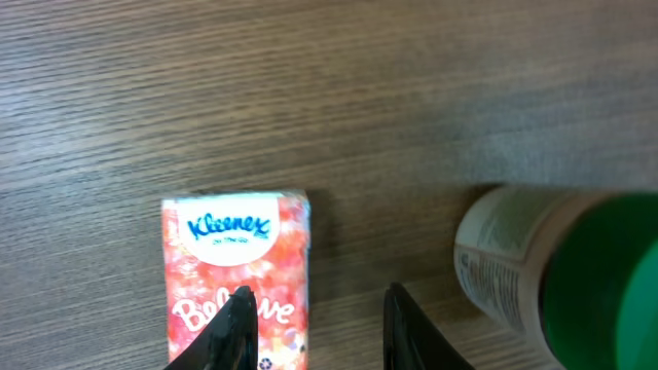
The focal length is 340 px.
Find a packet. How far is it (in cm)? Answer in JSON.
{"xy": [236, 235], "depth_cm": 12.5}
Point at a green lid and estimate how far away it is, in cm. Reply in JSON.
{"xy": [599, 298], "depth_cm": 8.7}
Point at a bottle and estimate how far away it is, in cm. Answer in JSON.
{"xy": [556, 246], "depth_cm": 10.4}
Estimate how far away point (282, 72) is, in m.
0.151
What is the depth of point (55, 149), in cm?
14.1
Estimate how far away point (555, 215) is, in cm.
11.2
